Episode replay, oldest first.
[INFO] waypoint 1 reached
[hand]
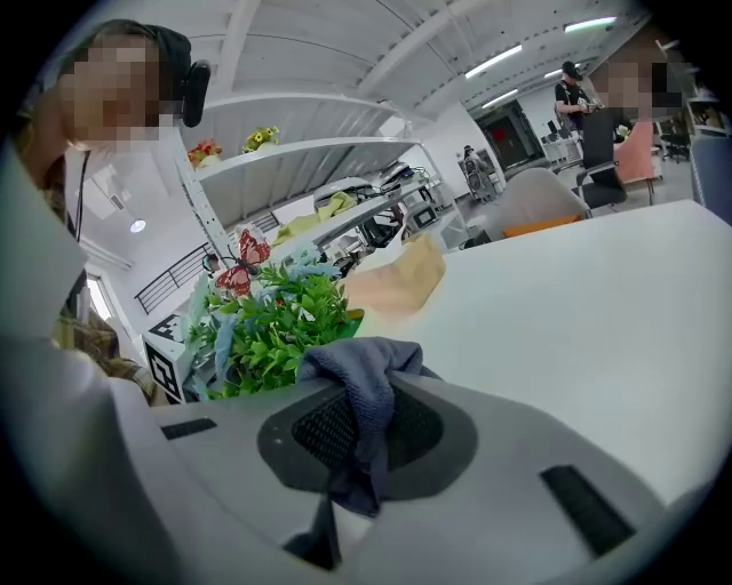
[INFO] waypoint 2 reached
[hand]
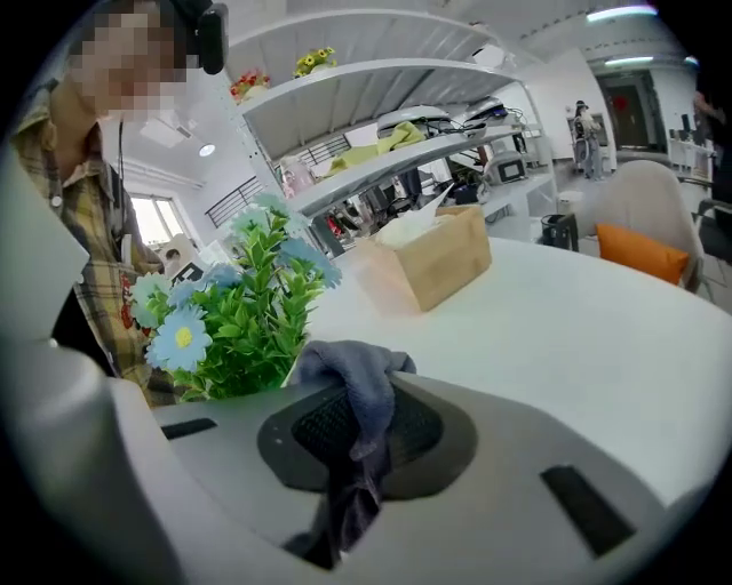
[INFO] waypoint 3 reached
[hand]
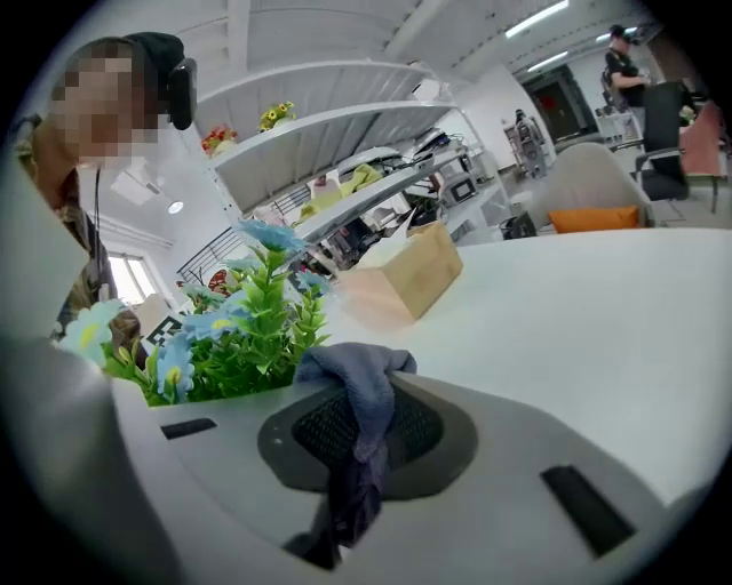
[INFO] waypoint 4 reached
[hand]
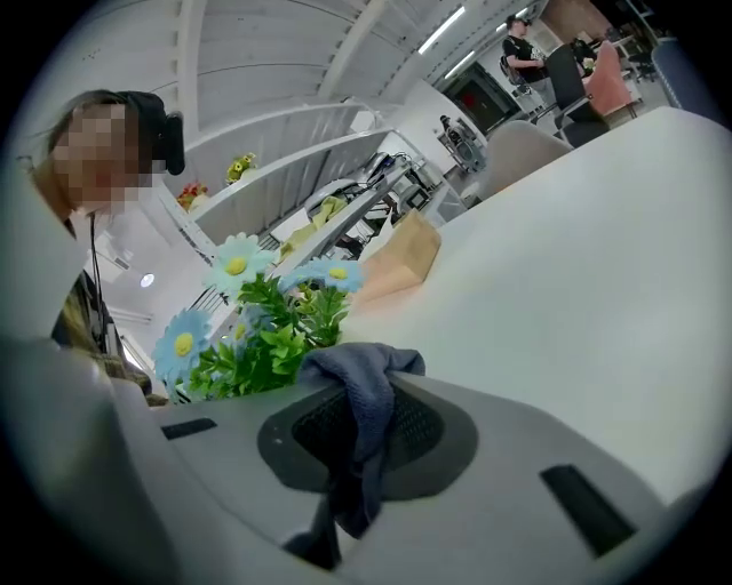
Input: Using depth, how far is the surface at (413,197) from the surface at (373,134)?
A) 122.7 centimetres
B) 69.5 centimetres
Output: B) 69.5 centimetres
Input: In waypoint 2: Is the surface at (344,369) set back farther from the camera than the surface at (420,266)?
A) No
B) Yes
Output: A) No
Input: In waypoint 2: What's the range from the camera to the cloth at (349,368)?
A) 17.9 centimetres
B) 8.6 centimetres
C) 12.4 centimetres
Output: B) 8.6 centimetres
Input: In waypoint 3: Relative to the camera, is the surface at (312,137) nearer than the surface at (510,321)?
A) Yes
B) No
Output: B) No
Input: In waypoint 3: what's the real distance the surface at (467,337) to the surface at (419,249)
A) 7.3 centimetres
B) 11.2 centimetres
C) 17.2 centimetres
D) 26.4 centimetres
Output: B) 11.2 centimetres
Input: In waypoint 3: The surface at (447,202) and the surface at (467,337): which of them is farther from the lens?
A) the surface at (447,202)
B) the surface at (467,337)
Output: A) the surface at (447,202)
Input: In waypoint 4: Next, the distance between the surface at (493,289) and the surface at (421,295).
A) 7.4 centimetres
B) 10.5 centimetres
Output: B) 10.5 centimetres
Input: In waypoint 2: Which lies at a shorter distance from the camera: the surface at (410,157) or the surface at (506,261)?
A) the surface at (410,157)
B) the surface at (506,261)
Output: B) the surface at (506,261)
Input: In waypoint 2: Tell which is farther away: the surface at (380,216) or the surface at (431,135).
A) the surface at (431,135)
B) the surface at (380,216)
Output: B) the surface at (380,216)
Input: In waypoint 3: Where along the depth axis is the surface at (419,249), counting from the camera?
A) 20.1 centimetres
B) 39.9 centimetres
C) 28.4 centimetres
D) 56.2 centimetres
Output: A) 20.1 centimetres
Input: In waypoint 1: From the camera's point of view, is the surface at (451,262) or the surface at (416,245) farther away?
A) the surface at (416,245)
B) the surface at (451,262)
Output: B) the surface at (451,262)
